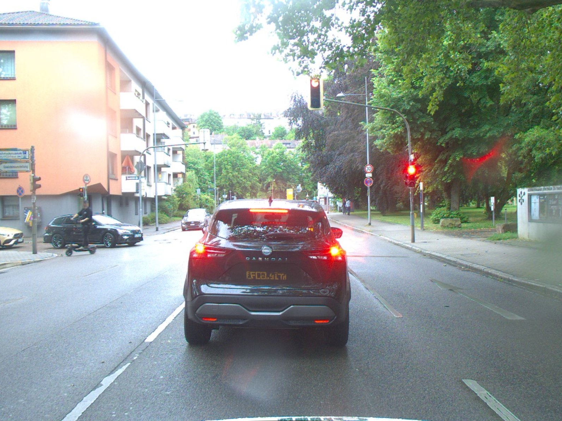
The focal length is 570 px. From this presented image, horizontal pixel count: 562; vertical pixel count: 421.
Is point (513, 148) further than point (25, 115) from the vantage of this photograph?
No

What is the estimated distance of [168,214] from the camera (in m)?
53.8

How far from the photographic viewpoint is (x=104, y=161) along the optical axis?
34999mm

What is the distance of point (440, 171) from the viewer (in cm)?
3481

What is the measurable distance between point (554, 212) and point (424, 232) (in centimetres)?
1077

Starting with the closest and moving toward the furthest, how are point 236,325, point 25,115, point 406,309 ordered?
point 236,325 → point 406,309 → point 25,115

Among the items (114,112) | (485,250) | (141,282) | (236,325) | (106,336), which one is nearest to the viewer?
(236,325)

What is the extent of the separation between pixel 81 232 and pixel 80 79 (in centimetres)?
1631

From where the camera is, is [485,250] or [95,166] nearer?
[485,250]

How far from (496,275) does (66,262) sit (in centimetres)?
1273

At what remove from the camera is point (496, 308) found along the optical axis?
8694 mm

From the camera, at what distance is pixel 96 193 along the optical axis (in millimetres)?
35505

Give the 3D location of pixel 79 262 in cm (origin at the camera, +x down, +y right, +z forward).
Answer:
(155, -632, 1793)

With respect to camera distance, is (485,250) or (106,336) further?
(485,250)

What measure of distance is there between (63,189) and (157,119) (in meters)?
22.5

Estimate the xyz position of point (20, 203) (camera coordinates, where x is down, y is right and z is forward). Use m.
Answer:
(-0.40, -15.61, 34.33)

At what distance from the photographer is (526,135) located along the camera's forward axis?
96.5ft

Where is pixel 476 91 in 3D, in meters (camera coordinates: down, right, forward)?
(-6.57, 11.32, 32.54)

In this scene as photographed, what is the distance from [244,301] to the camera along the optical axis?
5759 mm

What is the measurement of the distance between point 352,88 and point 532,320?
148 feet

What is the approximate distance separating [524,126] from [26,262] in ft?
88.4

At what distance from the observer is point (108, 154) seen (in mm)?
35929

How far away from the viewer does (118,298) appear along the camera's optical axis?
992 centimetres
